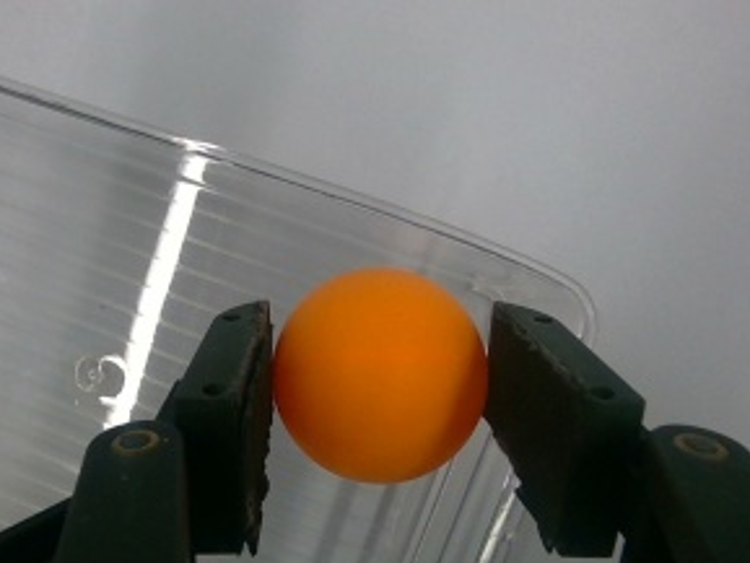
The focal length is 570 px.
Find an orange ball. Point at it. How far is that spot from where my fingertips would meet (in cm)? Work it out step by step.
Where the fingertips would meet: at (380, 348), depth ≈ 11.4 cm
Orange ball: at (382, 374), depth ≈ 7.8 cm
Ahead = object depth - fingertip depth = 7.8 - 11.4 = -3.6 cm
Right of the fingertips ≈ -0.3 cm
Down from the fingertips ≈ 0.1 cm
Straight-line distance = √(ahead² + right² + down²) = √((-3.6)² + (-0.3)² + 0.1²) = 3.6 cm
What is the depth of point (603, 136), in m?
0.185
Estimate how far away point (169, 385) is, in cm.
20.4
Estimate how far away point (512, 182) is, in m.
0.189
